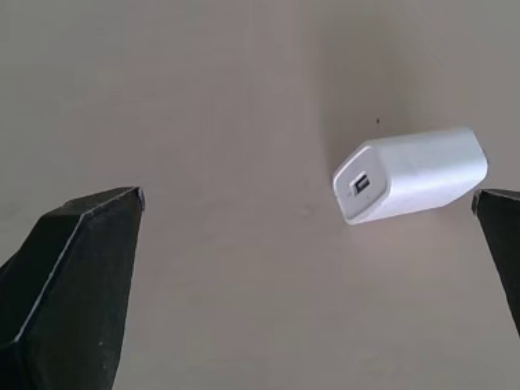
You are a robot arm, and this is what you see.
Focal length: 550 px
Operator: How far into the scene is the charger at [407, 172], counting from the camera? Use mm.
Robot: 196 millimeters.
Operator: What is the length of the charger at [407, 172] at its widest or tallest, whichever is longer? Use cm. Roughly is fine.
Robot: 6 centimeters.
